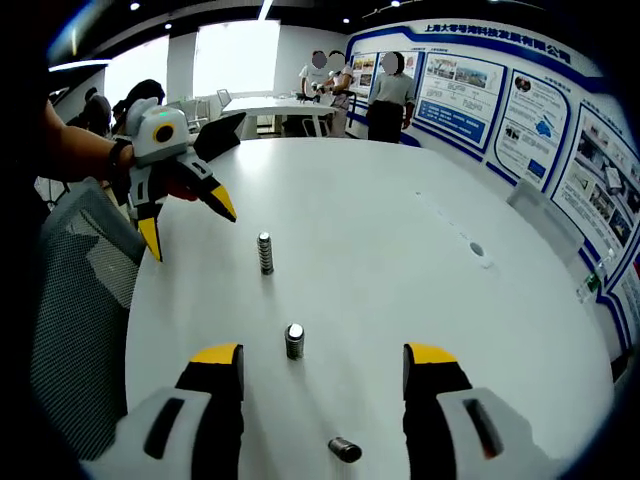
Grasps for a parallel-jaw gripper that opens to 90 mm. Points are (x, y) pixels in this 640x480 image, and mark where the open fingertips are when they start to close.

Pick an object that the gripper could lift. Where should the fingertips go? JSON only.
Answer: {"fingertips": [[248, 264], [281, 248]]}

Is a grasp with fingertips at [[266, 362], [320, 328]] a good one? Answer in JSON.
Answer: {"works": true}

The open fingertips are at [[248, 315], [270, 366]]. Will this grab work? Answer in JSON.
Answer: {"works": false, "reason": "misses"}

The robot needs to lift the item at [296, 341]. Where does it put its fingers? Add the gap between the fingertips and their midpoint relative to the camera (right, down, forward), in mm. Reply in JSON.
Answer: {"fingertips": [[274, 344], [315, 345]], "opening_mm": 36, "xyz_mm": [-25, 84, 168]}

